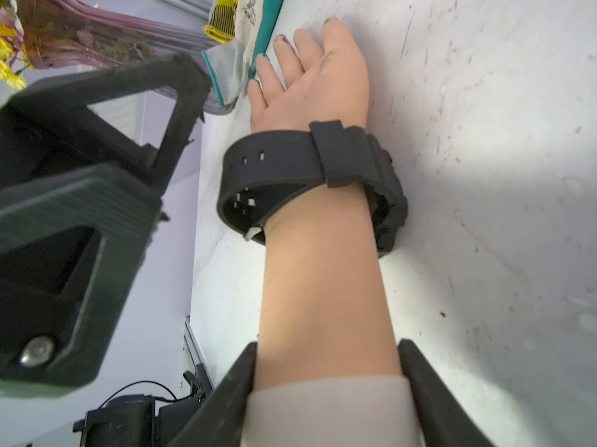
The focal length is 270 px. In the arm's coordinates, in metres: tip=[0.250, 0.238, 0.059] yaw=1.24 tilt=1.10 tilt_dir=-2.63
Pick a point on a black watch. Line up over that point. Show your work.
Black watch: at (275, 163)
Spot straight below the gripper: (416, 334)
Offset right in the image: about -0.002 m
Offset up in the image: about 0.063 m
Image right, in the arm's axes = (cos(yaw), sin(yaw)) = (cos(1.24), sin(1.24)) = (0.325, 0.946)
Image up, in the arm's axes = (-sin(yaw), cos(yaw)) = (-0.946, 0.325)
Move = offset right * image right + offset up * image up = -0.002 * (0.325, 0.946) + 0.063 * (-0.946, 0.325) = (-0.060, 0.019) m
New position = tip + move = (0.250, 0.238) + (-0.060, 0.019) = (0.190, 0.257) m
Length of the move = sqrt((-0.060)^2 + 0.019^2) = 0.063 m
Lined up before the move (within 0.02 m)? 0.063 >= 0.02, so no
